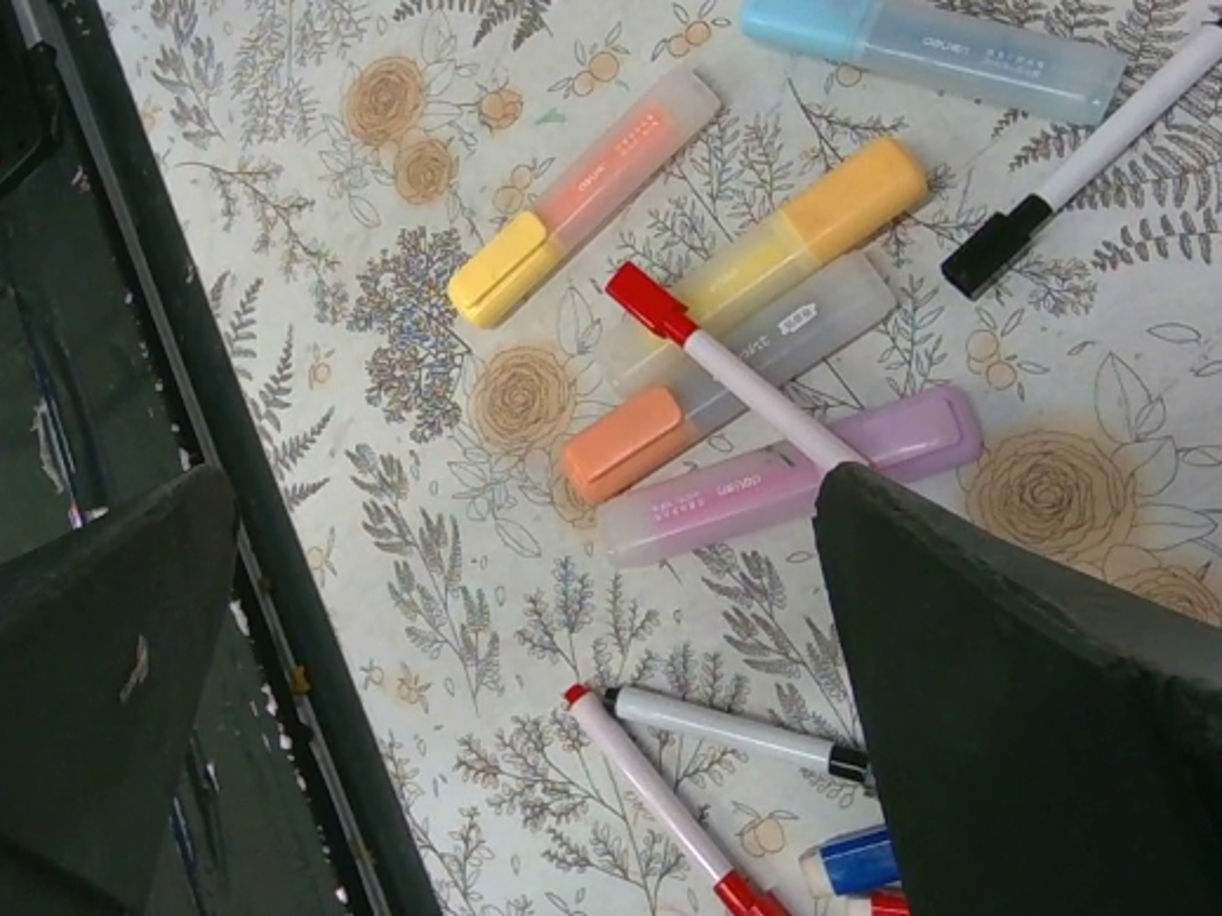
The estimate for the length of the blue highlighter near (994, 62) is 11.6 cm.
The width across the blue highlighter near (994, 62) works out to 2.4 cm.
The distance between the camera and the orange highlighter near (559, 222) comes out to 36.0 cm.
